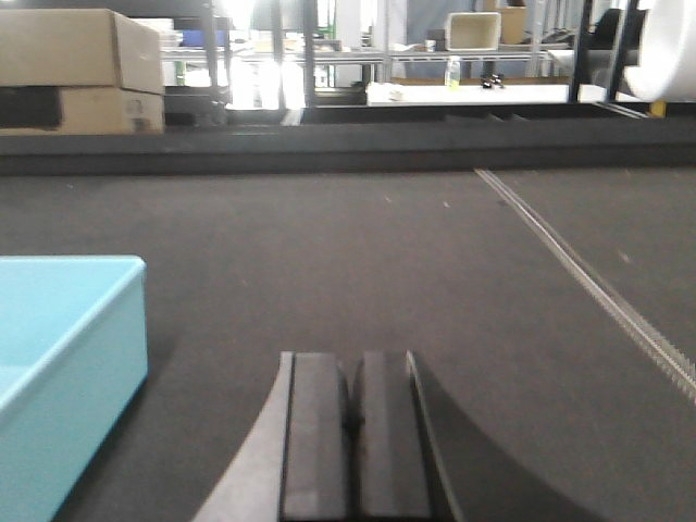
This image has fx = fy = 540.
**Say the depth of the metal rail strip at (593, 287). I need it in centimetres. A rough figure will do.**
58 centimetres

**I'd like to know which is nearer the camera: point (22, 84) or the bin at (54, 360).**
the bin at (54, 360)

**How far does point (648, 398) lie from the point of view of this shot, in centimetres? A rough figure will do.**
41 centimetres

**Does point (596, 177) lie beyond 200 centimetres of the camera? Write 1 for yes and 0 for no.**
0

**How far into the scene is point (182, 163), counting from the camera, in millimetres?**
1000 millimetres

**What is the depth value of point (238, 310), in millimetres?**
543 millimetres

